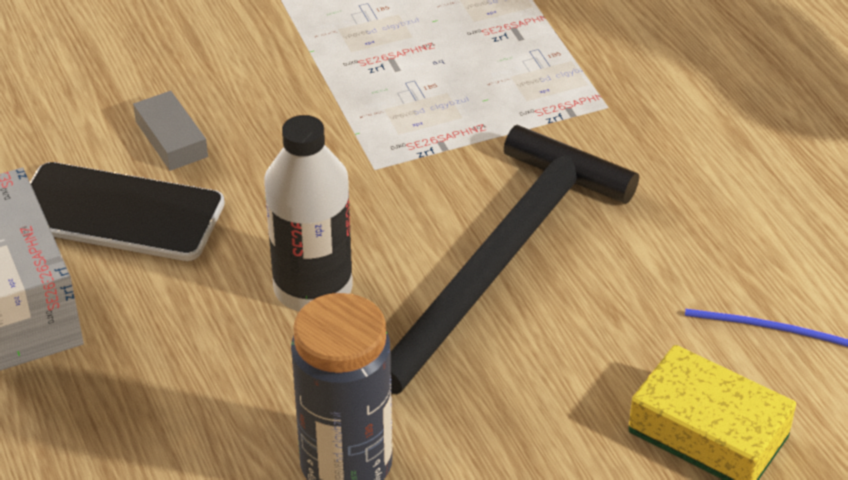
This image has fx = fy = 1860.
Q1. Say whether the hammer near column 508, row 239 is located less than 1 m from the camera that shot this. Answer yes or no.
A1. no

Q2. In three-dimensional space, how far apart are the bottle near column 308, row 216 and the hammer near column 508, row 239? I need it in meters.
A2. 0.2

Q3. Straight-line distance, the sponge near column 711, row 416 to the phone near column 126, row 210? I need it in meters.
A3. 0.5

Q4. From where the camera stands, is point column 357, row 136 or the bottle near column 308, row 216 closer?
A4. bottle near column 308, row 216

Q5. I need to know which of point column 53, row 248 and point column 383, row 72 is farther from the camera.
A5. point column 383, row 72

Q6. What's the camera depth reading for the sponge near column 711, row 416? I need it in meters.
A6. 1.3

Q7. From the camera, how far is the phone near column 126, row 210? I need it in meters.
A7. 1.5

